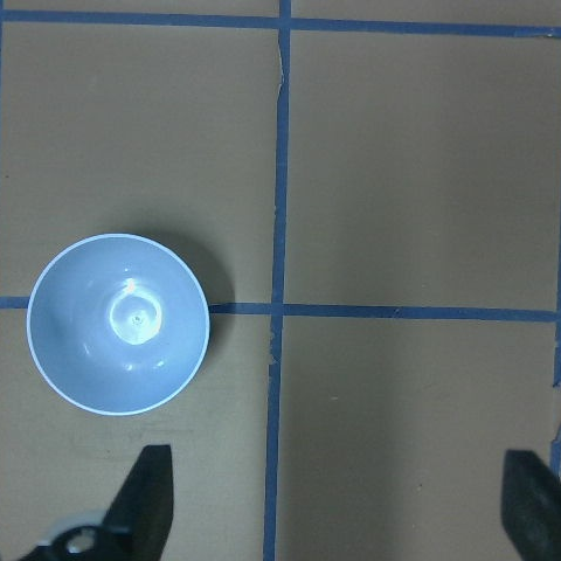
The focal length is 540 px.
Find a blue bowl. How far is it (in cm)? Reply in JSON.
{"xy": [117, 324], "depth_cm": 45.3}
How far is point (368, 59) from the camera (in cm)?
45.3
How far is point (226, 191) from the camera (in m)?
0.456
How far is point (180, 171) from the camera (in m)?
0.456
